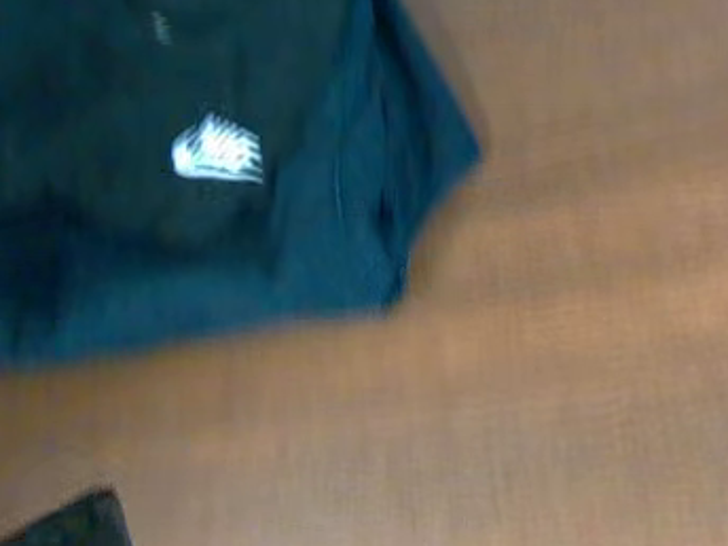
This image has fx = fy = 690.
Measured from the fingertips, the dark cloth at pixel (x=96, y=255) is 300 mm away.
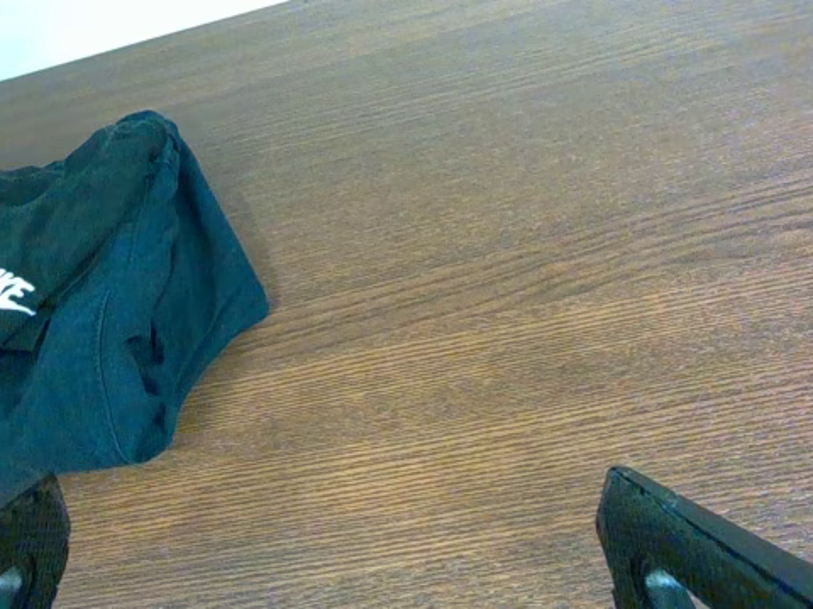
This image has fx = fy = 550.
Measured from the fingertips, the black cloth at pixel (x=24, y=298) is 208 mm away.
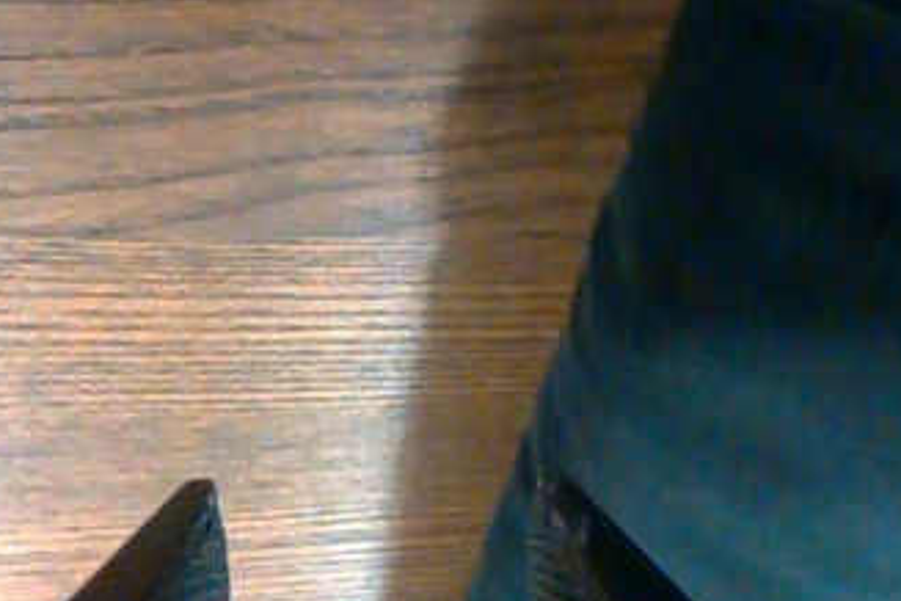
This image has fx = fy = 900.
Measured from the fingertips, the dark cloth at pixel (x=899, y=401) is 64 mm away.
